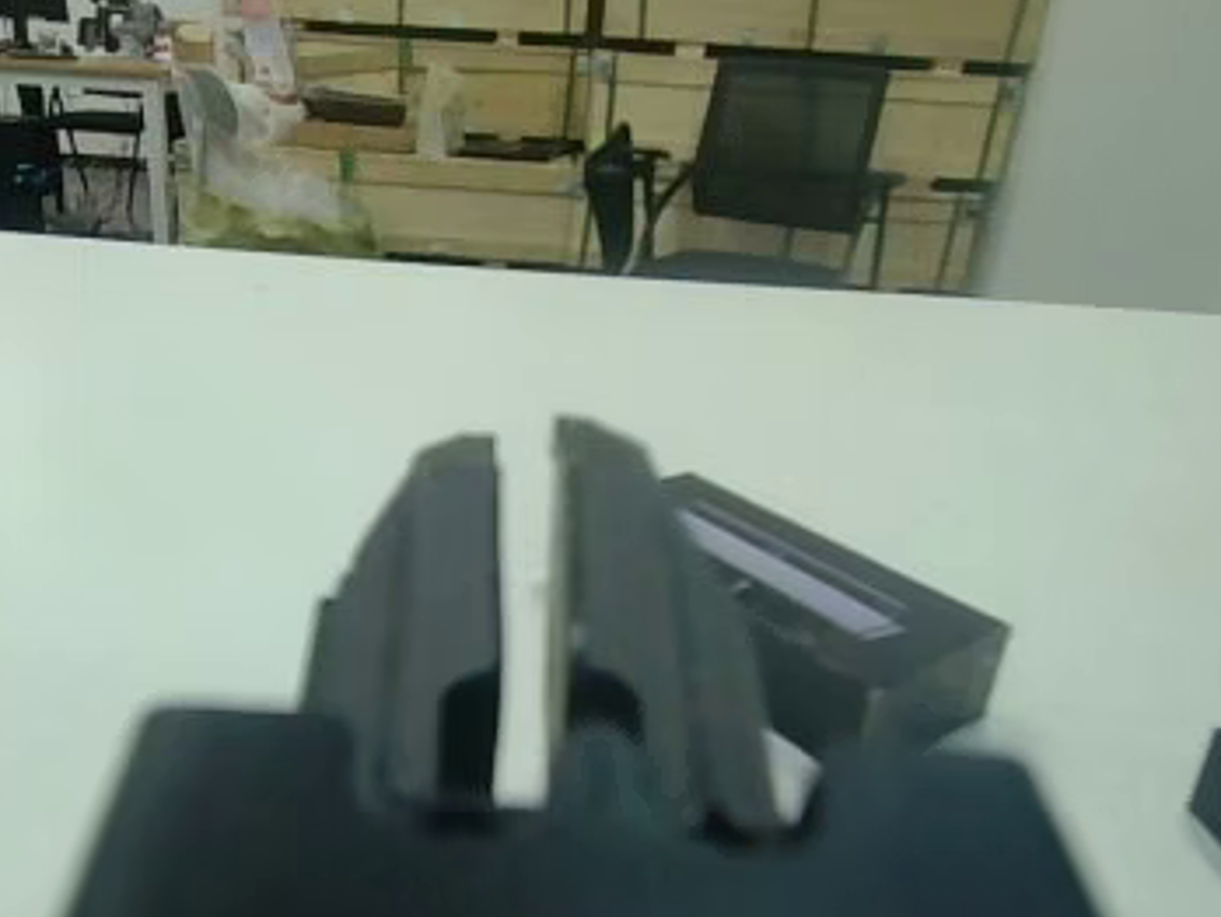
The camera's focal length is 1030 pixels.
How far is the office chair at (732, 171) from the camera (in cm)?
248.6
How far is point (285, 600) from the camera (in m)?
0.28
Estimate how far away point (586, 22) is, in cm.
276.6
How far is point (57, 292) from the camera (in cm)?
58.3
